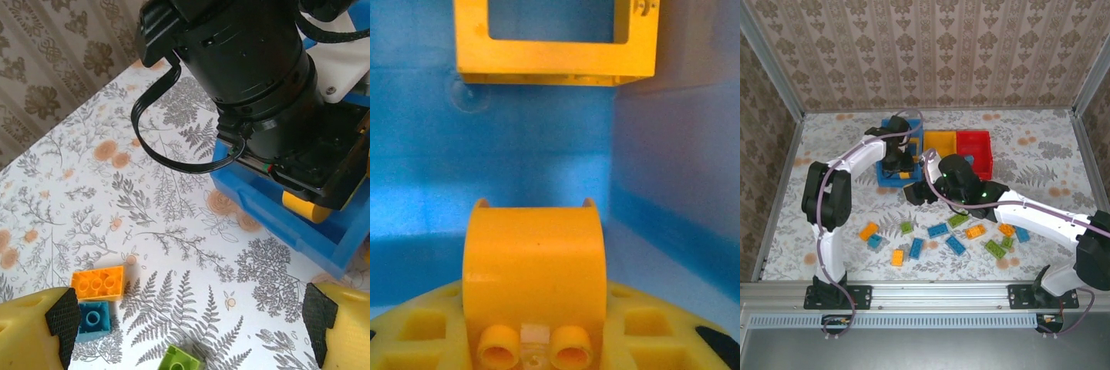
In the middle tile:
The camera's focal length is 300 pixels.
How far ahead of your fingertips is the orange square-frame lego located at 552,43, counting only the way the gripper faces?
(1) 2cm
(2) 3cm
2
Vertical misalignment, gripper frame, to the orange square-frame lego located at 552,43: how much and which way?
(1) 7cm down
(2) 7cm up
2
